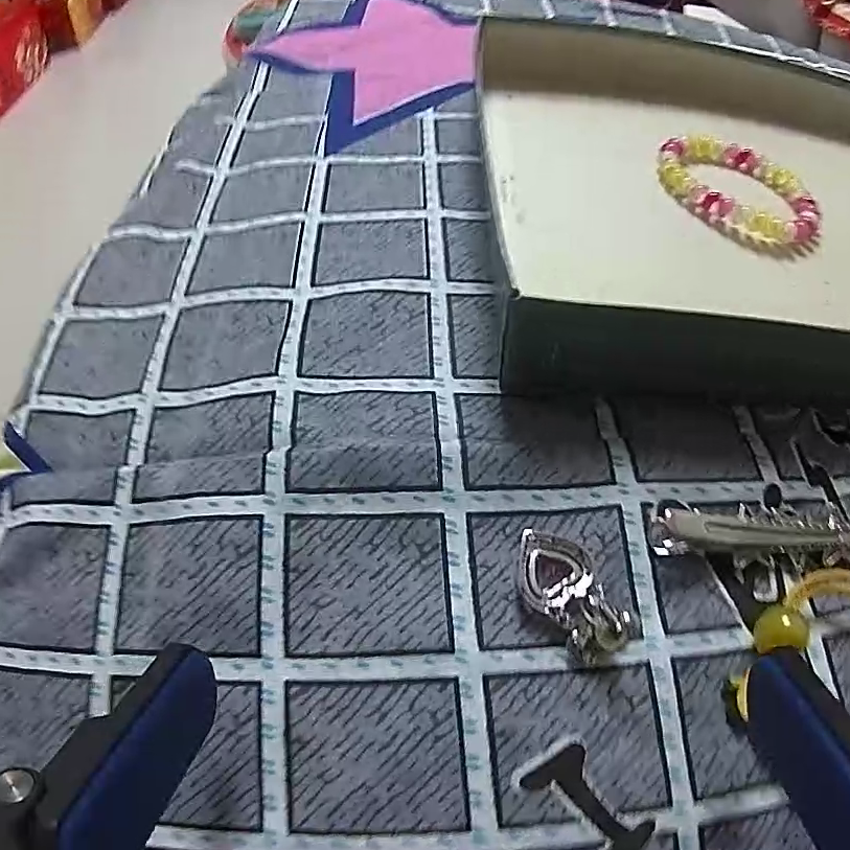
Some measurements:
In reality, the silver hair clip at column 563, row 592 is 16 millimetres wide.
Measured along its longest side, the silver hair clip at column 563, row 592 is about 35 millimetres.
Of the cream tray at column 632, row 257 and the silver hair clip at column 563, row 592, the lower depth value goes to the silver hair clip.
